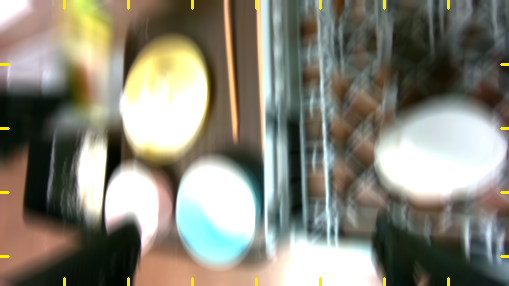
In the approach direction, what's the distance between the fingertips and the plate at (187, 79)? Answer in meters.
0.346m along the approach axis.
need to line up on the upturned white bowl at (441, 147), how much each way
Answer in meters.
Translate 0.121m right and 0.000m up.
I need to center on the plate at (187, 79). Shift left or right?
Left, as far as I can tell.
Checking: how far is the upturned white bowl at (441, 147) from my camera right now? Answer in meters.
I'd say 0.163m.
